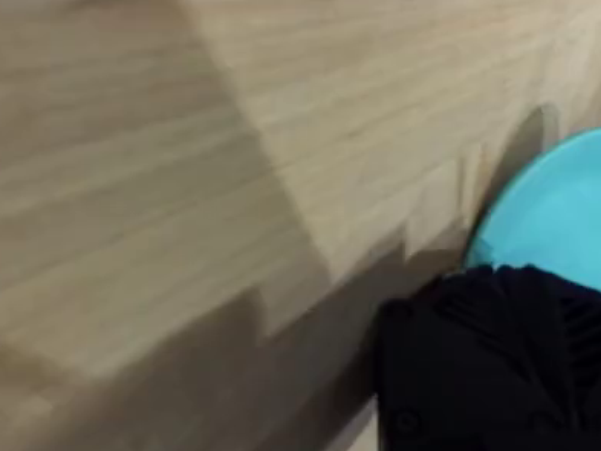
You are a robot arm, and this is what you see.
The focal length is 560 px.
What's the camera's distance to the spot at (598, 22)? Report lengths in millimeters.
234 mm
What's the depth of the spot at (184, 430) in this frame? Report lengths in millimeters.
101 mm
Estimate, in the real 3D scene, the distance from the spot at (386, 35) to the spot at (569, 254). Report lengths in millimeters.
140 mm
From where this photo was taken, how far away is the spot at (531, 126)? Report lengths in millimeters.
188 mm
